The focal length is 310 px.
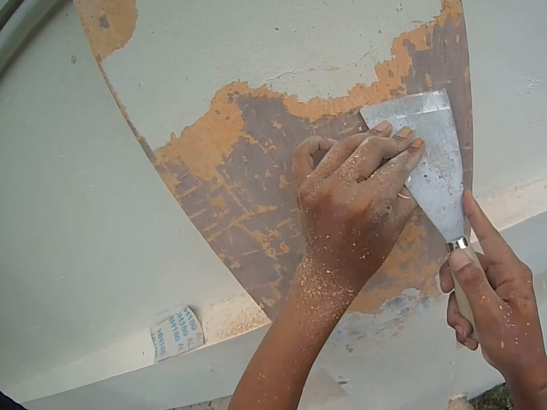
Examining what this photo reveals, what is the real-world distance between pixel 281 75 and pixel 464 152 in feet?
0.594

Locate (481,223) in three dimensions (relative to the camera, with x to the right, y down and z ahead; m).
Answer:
(0.145, 0.009, 0.179)

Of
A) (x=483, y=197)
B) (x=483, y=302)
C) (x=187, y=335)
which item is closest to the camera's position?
(x=483, y=302)

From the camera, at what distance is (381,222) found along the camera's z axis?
179mm

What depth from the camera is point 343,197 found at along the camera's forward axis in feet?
0.590

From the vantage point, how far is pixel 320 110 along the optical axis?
0.733ft

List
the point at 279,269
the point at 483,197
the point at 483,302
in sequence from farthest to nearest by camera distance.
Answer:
the point at 483,197
the point at 279,269
the point at 483,302

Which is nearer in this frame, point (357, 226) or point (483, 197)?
point (357, 226)

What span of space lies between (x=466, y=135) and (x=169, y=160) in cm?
25.8

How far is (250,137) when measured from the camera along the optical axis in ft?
0.763

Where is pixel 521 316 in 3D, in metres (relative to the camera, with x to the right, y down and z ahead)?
(0.158, 0.069, 0.139)

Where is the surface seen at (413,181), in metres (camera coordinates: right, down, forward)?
(0.102, -0.020, 0.208)

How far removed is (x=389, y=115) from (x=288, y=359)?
22.1 cm

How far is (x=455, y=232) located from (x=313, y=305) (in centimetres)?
12.4

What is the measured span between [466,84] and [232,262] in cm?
27.5

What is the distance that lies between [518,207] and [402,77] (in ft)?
0.918

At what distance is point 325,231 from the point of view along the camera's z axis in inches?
7.80

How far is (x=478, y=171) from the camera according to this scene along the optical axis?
1.068 feet

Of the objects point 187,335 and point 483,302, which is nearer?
point 483,302

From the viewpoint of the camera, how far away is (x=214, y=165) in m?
0.244

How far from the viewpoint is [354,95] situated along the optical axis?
21.7 cm

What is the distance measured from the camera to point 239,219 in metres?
0.277

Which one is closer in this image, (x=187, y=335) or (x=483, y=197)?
(x=483, y=197)
